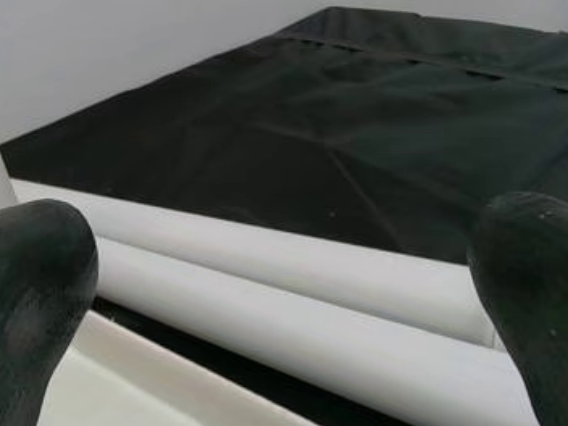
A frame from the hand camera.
Point <383, 213> closer than 20 centimeters to the lens? no
Between point <383, 213> and point <13, 389>, what's the distance? Around 32.4 centimeters.
With point <13, 389> as zero, what's the depth of point <220, 97>? Around 48.4 centimeters deeper.
I'd like to know the distance between point <220, 97> and point <120, 425>. Roughly 36.3 centimeters in a straight line.
Depth estimate for point <423, 368>, please. Approximately 24.5 centimeters.
What's the straight distance from point <423, 368> over to point <562, 396>? Around 17.0 centimeters, point to point.
Estimate the camera's range to point <562, 396>. It's 8.0 centimeters away.
